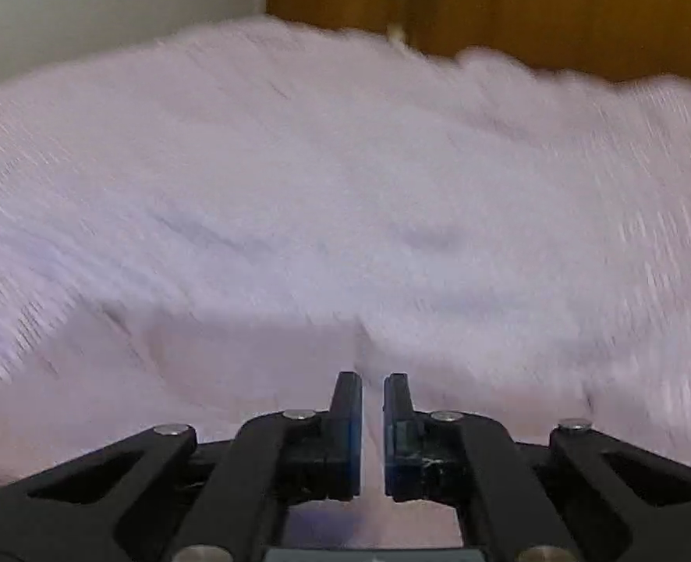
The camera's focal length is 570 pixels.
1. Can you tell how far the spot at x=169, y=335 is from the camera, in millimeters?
351
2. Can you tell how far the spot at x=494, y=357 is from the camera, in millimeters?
362
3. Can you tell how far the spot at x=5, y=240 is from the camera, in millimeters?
407
